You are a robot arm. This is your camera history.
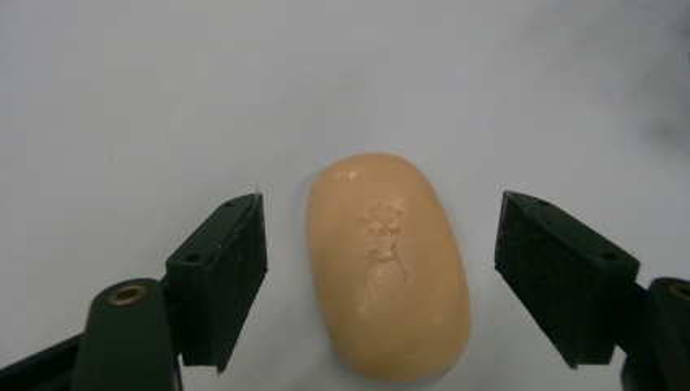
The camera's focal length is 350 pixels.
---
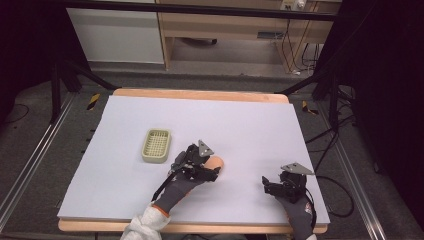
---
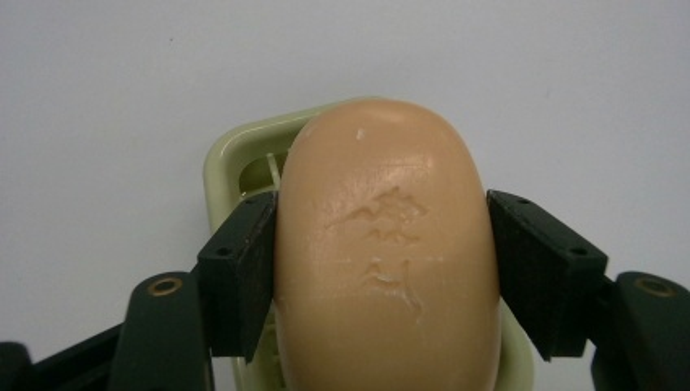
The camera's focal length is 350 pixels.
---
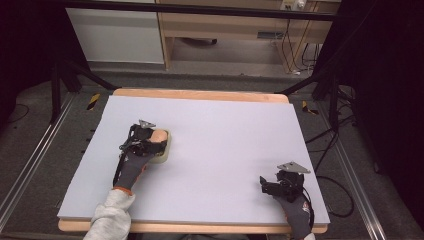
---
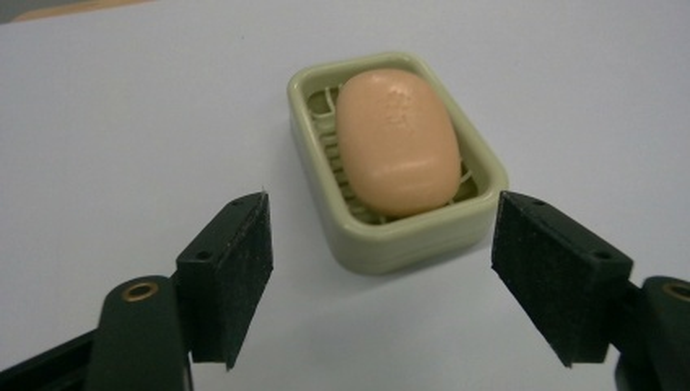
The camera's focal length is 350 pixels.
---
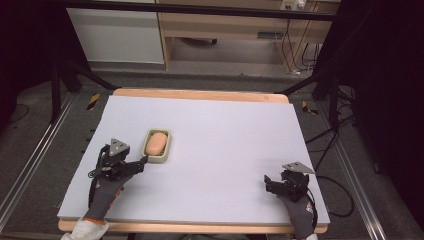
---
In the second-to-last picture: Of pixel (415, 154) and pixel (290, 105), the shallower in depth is pixel (415, 154).
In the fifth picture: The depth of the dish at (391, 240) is 5.8 inches.
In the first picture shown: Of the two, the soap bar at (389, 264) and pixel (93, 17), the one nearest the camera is the soap bar at (389, 264).
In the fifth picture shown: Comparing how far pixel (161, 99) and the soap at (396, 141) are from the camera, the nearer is the soap at (396, 141).
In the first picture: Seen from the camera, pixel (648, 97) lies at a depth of 7.6 inches.
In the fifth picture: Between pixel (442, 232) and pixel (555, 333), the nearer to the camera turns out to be pixel (555, 333).
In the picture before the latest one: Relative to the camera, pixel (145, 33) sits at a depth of 11.3 inches.
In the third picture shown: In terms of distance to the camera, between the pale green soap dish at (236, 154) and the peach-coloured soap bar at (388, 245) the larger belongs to the pale green soap dish.
